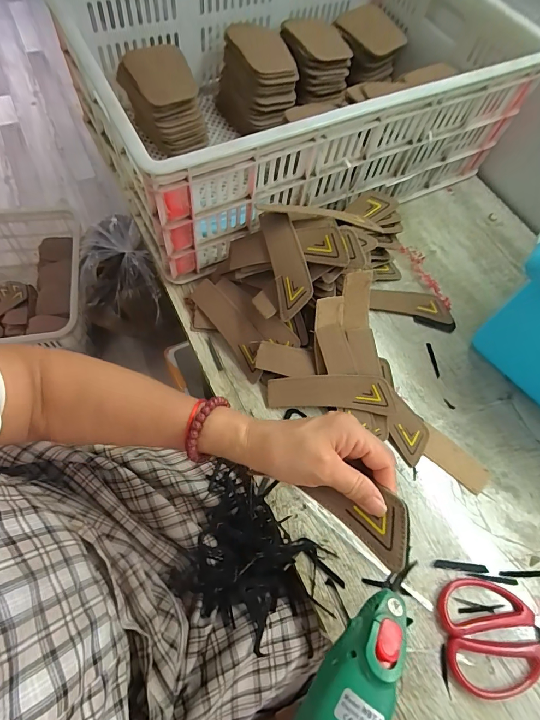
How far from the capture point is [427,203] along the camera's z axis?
69.0cm

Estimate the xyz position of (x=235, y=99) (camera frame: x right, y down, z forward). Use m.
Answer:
(-0.066, -0.465, 0.688)

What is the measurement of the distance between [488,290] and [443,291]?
72 millimetres

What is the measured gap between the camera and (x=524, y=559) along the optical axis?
41.4 cm

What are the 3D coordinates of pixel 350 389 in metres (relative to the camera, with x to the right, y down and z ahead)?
(0.095, 0.039, 0.448)

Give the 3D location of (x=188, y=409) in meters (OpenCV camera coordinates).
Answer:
(-0.066, 0.042, 0.286)

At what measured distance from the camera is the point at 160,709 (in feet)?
0.855

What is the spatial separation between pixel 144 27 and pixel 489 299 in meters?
0.720

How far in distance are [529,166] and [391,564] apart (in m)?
0.769

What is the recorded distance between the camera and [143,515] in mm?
391

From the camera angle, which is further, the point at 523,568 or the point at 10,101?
the point at 10,101

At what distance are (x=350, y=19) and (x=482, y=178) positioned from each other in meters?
0.409

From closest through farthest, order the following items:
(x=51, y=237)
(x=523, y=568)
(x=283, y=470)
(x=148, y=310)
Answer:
1. (x=283, y=470)
2. (x=523, y=568)
3. (x=148, y=310)
4. (x=51, y=237)

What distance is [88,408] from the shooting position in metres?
0.288

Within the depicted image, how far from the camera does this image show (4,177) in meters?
1.541

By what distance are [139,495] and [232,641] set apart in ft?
0.587

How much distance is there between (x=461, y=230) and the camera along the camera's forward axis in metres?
0.660

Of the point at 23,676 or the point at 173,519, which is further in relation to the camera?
the point at 173,519

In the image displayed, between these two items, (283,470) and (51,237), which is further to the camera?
(51,237)

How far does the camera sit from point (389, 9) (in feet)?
2.487

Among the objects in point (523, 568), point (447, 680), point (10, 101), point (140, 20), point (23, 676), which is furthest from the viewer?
point (10, 101)

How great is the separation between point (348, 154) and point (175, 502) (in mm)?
495

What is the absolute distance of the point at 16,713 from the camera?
148 millimetres
